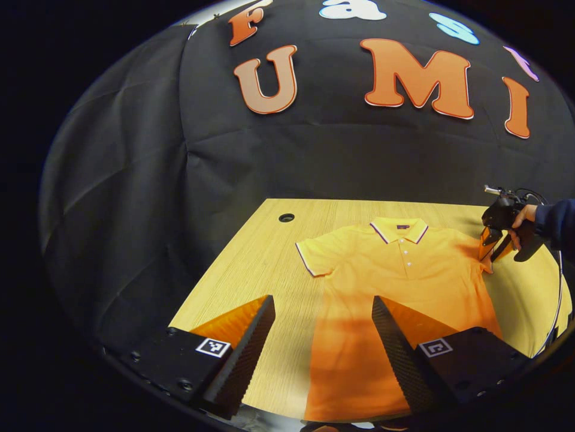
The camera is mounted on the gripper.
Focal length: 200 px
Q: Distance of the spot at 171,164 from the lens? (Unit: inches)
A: Roughly 26.5 in from the viewpoint.
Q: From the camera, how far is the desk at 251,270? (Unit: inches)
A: The depth is 18.4 in.
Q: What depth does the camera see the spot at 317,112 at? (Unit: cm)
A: Close to 54.0 cm.
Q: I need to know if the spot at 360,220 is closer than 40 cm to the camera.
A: no
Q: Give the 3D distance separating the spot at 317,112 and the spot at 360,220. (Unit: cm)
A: Estimated: 43.1 cm.
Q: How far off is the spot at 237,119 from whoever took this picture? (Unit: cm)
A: Approximately 62.1 cm.
